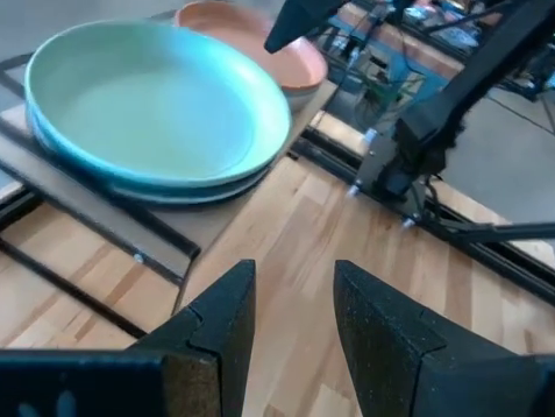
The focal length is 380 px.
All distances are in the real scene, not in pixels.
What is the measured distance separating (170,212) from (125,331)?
0.553 feet

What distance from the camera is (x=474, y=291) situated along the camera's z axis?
0.59 m

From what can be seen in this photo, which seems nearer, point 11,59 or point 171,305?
point 171,305

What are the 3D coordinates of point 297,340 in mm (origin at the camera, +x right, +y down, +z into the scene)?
(22, 148, 422)

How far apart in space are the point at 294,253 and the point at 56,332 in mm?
290

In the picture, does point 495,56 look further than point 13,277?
Yes

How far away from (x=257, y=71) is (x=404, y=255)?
14.88 inches

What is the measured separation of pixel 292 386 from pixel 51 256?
11.09 inches

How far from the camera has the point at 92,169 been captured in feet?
0.77

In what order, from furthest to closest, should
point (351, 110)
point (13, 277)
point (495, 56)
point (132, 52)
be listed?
point (351, 110) → point (495, 56) → point (13, 277) → point (132, 52)

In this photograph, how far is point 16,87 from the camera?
5.768ft

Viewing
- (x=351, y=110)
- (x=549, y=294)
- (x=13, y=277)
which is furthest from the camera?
(x=351, y=110)

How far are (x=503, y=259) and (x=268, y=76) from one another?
542mm

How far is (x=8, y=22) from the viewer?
207.6cm

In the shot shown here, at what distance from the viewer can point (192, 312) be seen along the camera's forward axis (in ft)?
0.23

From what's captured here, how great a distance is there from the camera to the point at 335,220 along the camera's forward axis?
586mm

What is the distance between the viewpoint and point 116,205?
9.99 inches

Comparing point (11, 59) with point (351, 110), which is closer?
point (11, 59)

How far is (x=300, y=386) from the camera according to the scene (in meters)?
0.39

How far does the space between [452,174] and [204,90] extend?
105.41 inches

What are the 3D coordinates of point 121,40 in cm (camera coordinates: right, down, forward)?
(-13.5, -14.6, 32.1)

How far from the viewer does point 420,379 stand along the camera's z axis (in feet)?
0.20

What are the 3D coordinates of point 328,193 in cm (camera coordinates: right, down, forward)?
(8.3, -2.4, 62.3)
